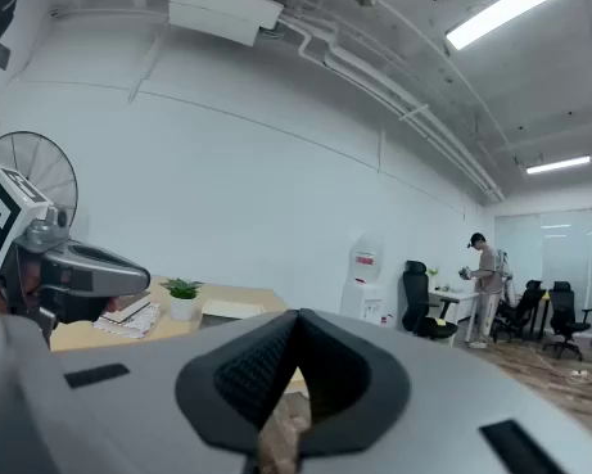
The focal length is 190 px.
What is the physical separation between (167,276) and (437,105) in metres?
4.093

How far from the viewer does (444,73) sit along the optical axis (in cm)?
181.2

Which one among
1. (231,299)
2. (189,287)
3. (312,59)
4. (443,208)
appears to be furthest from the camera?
(443,208)

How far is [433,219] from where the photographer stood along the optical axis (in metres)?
2.594

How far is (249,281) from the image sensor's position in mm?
1546

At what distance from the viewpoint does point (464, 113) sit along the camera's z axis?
235.2 cm

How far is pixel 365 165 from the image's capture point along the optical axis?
203.9 cm

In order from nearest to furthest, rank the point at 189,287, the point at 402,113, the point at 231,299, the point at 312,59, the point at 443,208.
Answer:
1. the point at 189,287
2. the point at 231,299
3. the point at 312,59
4. the point at 402,113
5. the point at 443,208

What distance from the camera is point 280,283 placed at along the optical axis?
65.03 inches

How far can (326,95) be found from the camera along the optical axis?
1.845 m

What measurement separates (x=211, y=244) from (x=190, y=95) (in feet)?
4.291

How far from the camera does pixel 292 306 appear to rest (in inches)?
66.86

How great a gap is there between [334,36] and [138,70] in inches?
71.17

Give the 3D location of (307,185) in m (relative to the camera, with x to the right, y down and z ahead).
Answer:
(0.108, -0.475, 1.748)

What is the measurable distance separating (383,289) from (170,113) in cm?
247.5

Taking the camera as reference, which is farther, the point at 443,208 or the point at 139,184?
the point at 443,208

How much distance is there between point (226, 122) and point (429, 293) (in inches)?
122.94

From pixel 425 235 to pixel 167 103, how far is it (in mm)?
3416

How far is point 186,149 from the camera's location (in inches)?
52.09

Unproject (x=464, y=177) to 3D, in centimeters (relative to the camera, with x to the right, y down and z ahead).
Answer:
(357.5, -116.0, 321.3)

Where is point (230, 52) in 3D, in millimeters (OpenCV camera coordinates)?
(-680, -1859, 1402)

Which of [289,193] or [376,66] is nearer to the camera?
[289,193]

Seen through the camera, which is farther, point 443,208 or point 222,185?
point 443,208
